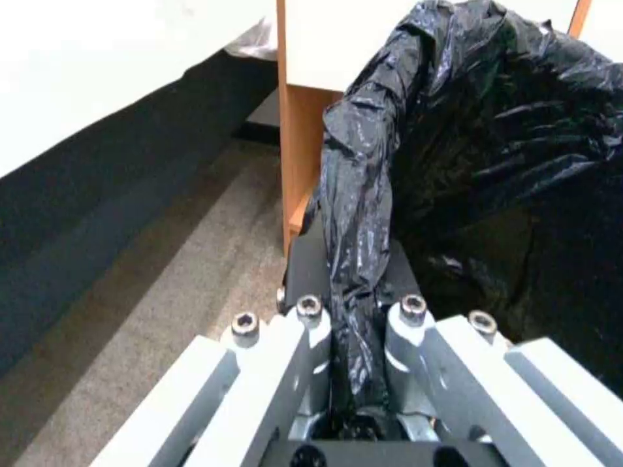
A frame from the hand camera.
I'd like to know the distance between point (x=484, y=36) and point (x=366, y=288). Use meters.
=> Approximately 0.111 metres.
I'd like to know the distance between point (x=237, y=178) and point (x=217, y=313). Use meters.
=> Approximately 0.389 metres.
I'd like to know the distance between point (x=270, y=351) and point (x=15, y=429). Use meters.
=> Approximately 0.578 metres.
